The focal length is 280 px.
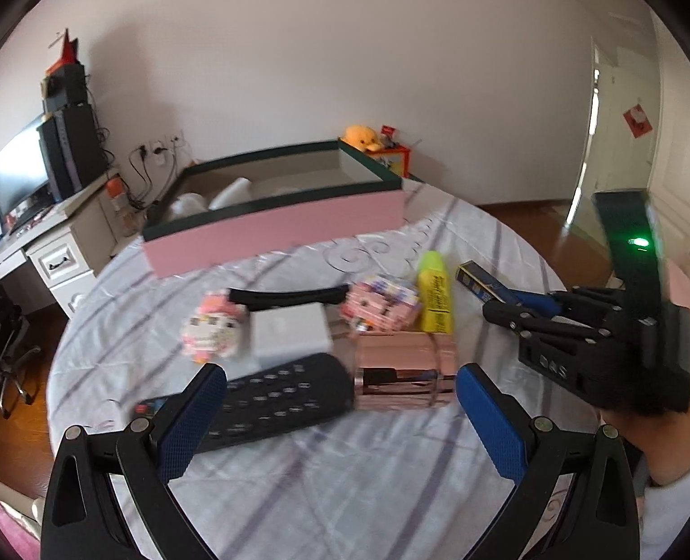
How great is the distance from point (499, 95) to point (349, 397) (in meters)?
2.085

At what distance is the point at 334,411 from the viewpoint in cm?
14.0

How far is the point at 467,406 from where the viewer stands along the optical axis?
0.094 metres

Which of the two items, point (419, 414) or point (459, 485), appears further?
point (419, 414)

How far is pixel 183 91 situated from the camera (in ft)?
2.863

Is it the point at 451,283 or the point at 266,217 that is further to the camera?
the point at 266,217

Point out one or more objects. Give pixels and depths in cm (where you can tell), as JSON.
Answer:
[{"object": "copper tin", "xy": [399, 376], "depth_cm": 13.0}, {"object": "monitor", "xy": [16, 169]}, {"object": "desk", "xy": [53, 254]}, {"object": "remote", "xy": [273, 398], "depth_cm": 14.2}]

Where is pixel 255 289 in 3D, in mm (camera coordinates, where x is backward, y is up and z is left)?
(-235, -8, 78)

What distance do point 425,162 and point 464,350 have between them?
1609 millimetres

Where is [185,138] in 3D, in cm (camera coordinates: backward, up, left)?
(-101.5, 66.4, 73.5)

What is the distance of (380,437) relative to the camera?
0.135 m

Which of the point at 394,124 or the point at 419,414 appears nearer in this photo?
the point at 419,414

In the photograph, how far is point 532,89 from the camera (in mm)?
1370

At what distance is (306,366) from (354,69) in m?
1.431

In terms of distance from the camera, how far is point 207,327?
0.556 feet

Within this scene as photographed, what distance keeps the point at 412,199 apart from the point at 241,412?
336 millimetres

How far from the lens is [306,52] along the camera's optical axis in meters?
0.962

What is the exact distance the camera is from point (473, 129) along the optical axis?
4.862 ft
